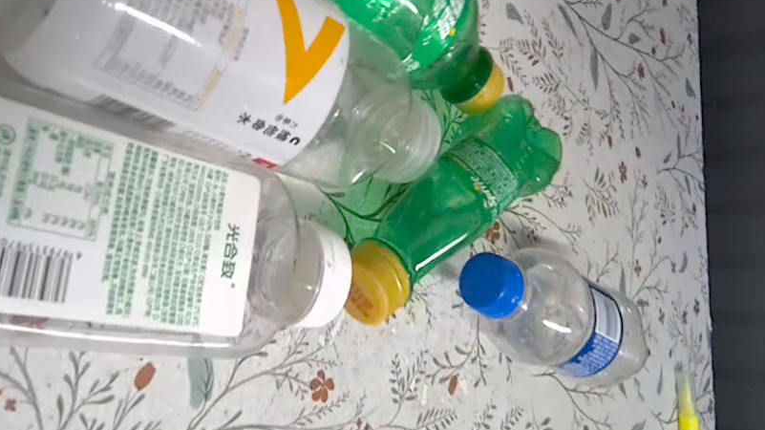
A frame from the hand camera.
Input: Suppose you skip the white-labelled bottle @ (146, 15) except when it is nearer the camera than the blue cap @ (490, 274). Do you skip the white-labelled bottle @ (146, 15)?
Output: No
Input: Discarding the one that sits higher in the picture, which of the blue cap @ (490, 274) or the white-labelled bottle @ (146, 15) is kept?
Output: The blue cap
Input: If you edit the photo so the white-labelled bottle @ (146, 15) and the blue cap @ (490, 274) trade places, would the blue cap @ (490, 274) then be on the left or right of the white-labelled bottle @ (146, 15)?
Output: Left
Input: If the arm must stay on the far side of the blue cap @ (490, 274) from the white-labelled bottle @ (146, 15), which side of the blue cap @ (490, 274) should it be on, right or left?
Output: Right
